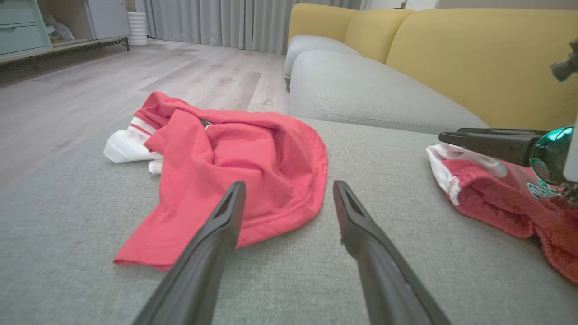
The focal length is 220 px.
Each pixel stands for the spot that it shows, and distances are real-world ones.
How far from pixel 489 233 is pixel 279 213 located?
19.7 centimetres

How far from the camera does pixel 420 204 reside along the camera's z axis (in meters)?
0.219

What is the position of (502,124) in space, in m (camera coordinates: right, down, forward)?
(0.643, -0.142, 0.636)

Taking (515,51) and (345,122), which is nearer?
(345,122)

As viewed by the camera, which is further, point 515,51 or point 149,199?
point 515,51

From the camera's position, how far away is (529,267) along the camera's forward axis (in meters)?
0.173

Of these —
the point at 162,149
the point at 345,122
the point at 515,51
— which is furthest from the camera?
the point at 515,51

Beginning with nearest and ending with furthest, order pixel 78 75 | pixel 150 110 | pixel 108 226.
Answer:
pixel 108 226 < pixel 150 110 < pixel 78 75

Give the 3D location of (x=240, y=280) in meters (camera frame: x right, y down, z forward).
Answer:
(-0.032, 0.072, 0.146)

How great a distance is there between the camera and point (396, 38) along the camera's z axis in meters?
1.350

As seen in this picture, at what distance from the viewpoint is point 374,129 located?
1.283 feet

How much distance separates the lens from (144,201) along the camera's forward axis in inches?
7.56

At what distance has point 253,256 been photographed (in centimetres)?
15.9

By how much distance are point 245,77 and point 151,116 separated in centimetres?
188.6

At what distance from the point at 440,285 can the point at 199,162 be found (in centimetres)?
19.9

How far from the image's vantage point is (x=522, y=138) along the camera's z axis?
0.168 metres

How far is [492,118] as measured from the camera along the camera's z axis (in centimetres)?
67.2

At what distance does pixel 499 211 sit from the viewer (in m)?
0.204

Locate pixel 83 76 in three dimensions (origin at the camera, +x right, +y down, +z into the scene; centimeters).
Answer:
(-148.3, -69.1, 151.6)

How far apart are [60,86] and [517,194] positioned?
2101 mm

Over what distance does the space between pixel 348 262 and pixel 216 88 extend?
67.02 inches

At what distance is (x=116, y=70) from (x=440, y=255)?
231.5 centimetres

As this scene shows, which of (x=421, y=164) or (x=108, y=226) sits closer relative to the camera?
(x=108, y=226)
